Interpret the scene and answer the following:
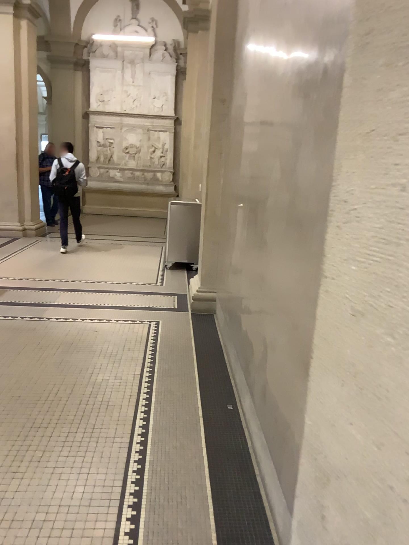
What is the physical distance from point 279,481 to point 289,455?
0.21m

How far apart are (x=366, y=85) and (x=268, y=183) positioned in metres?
1.64

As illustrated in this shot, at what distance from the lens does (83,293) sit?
4.75 meters

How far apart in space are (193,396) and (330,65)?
2236mm

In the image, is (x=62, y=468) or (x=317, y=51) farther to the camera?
(x=62, y=468)

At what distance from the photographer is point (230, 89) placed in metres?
4.18

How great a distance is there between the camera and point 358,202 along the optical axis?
79cm

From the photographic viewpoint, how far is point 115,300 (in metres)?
4.73

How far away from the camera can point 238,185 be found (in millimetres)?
3412

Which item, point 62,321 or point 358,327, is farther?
point 62,321

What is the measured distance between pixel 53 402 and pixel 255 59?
101 inches

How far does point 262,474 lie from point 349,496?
158 centimetres

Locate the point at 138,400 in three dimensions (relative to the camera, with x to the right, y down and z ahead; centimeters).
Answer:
(-43, 84, 293)

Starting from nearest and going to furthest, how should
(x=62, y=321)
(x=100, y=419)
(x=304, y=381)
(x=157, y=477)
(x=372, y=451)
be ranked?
(x=372, y=451) < (x=304, y=381) < (x=157, y=477) < (x=100, y=419) < (x=62, y=321)

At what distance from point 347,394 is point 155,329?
3.48 metres

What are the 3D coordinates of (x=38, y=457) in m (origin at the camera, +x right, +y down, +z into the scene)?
(-0.85, 0.95, 2.31)

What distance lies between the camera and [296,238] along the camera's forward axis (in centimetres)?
182

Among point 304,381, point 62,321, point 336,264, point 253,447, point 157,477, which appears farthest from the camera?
point 62,321

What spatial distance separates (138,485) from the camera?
2156 mm

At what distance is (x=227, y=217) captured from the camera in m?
4.19

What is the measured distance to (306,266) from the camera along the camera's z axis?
1.65 meters

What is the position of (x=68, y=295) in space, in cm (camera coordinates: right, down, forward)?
(-143, 26, 472)
